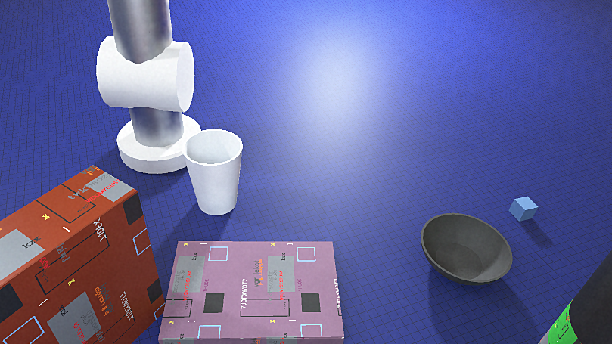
Input: Which lies at the greater depth: the cube at pixel (523, 209) or the book at pixel (252, 298)?
Output: the cube
Input: What is the distance between the camera and the point at (221, 295)?
Output: ~0.538 m
Input: Work out how far the bowl at pixel (465, 249) is from the camera's viewpoint.
Output: ~0.650 m
Input: Who's farther from the camera here, the point at (203, 249) or the point at (165, 168)?
Output: the point at (165, 168)
Input: Compute the depth of the cup at pixel (216, 177) in camera coordinates.
Output: ~0.614 m
Input: At what distance from the camera does the point at (567, 197) appear?
Output: ~0.755 m
Input: Give me the depth of the point at (452, 289).
Output: ~0.601 m
